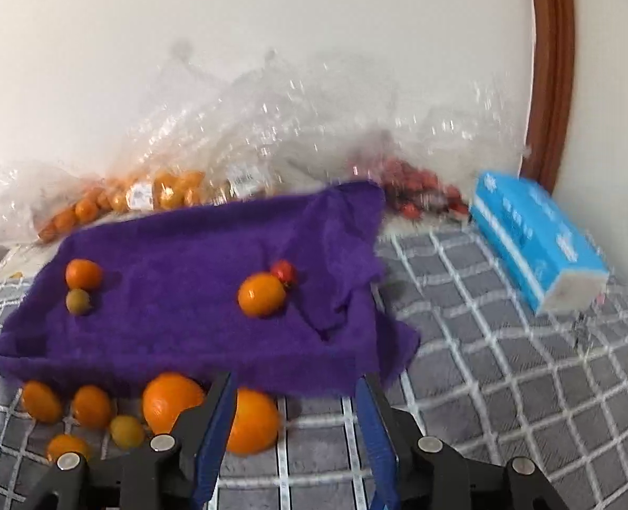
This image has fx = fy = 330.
Checking the point at (317, 203) against the point at (97, 402), the one with less depth is the point at (97, 402).
The point at (96, 116) is at a depth of 42.5 cm.
The real-world distance between the point at (332, 115) and the point at (558, 362) is approximately 31.8 cm.
The camera sees the point at (274, 421) at a depth of 16.6 cm.
With the point at (558, 362) set to zero depth, the point at (564, 305) sits at 3.4 cm.
The range from the camera to the point at (332, 115) is 33.2 cm.
